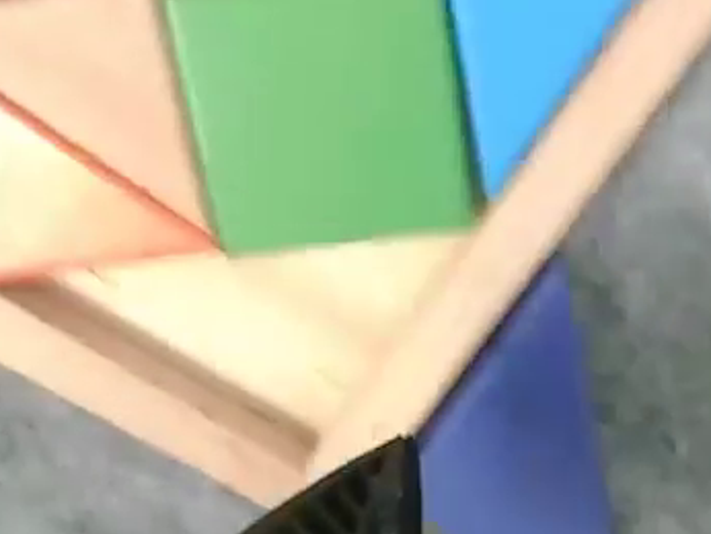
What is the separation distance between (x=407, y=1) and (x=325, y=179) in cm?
2.6

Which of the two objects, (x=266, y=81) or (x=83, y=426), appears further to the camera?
(x=83, y=426)

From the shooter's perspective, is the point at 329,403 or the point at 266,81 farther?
the point at 329,403

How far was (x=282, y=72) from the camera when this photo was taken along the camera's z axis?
12.6 cm

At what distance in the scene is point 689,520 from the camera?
154 mm

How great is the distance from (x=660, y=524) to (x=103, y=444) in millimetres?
94

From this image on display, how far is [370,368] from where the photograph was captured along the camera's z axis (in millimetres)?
143

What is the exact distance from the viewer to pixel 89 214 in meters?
0.14

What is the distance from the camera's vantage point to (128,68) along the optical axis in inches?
5.08

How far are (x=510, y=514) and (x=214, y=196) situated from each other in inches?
2.70

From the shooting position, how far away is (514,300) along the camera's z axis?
0.14m

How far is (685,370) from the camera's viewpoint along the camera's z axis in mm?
146

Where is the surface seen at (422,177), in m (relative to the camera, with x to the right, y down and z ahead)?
(0.009, -0.012, 0.128)

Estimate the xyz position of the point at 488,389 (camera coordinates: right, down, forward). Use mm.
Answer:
(20, 19, 141)

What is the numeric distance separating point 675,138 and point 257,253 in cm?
6.4

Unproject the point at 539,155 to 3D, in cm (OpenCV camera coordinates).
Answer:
(2.5, -1.5, 12.7)

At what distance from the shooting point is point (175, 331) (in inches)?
5.79

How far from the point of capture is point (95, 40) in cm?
12.9

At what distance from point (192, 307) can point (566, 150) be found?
0.06m

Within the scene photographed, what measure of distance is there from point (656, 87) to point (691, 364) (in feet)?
0.16
